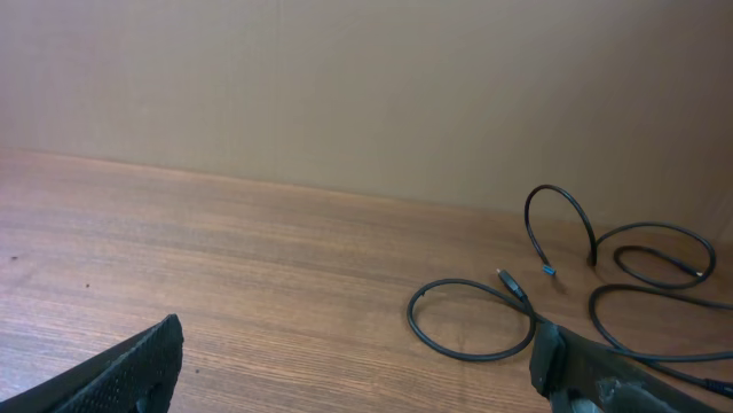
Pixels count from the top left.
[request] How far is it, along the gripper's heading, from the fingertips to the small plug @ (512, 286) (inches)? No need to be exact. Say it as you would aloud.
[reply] eleven inches
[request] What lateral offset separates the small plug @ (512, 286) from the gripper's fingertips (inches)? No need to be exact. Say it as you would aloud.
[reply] right seven inches
